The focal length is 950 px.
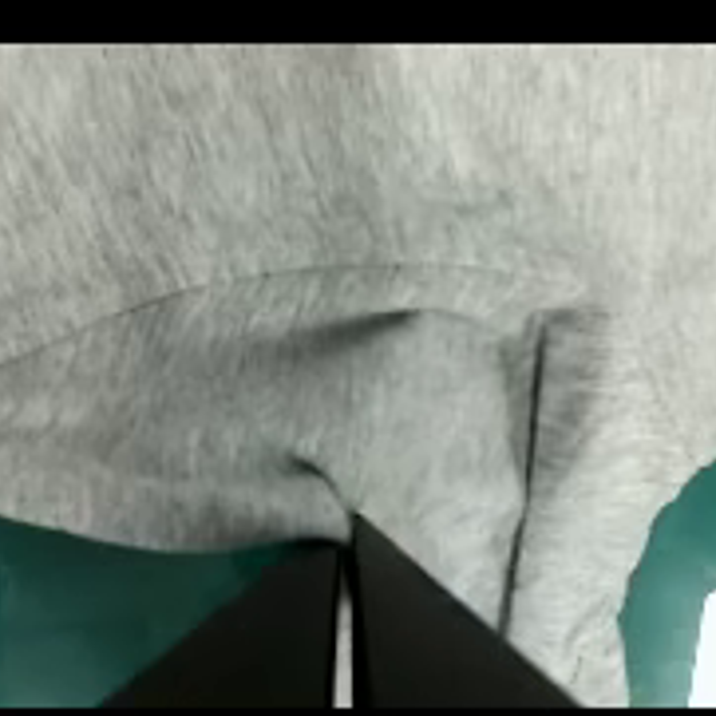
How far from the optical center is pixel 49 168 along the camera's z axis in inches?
4.74

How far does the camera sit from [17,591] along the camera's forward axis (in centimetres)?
15.4

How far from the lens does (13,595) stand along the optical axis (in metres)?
0.154

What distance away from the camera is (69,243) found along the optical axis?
124 millimetres

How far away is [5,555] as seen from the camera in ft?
0.498

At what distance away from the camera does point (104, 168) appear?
0.400 feet
